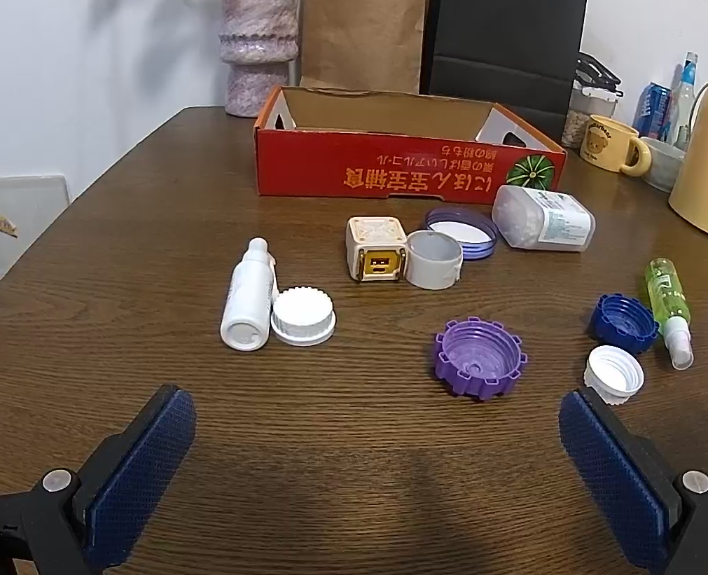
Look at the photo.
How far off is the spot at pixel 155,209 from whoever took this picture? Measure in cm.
Looks like 38.7cm.
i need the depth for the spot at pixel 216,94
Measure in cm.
It's roughly 72.7cm from the lens.
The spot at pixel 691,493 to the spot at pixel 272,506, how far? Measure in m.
I get 0.168m.
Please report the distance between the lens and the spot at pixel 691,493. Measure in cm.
Roughly 5.5cm from the viewpoint.
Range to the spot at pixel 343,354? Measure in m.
The depth is 0.258m.
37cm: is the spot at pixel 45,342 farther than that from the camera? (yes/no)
no
